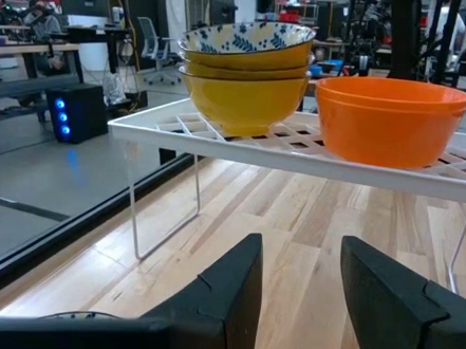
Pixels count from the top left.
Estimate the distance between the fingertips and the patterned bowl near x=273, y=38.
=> 26.0 cm
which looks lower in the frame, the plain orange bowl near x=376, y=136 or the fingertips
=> the fingertips
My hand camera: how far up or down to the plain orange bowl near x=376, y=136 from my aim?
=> 1.1 cm up
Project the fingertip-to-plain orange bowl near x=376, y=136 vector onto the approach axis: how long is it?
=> 14.5 cm
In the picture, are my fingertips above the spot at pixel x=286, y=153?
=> no
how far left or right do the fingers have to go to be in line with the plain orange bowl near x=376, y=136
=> 5.9 cm right
